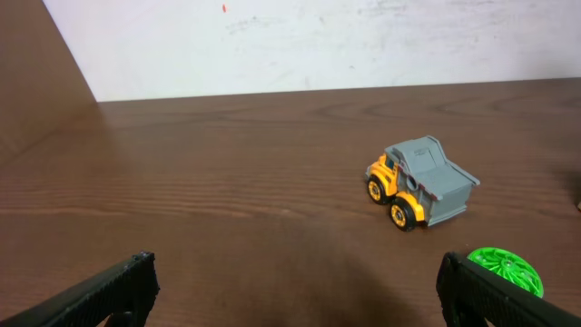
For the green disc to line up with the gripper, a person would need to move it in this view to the left.
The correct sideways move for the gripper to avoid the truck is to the left.
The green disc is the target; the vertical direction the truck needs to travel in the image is down.
